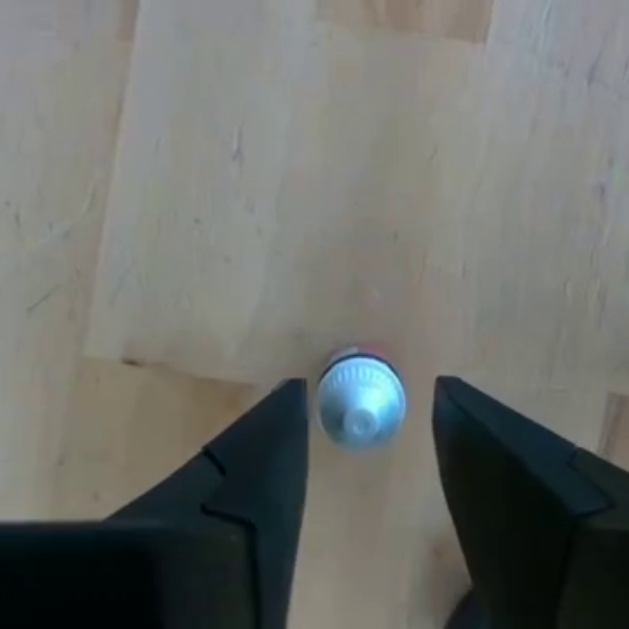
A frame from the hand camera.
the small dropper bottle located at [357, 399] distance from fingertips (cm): 0.6
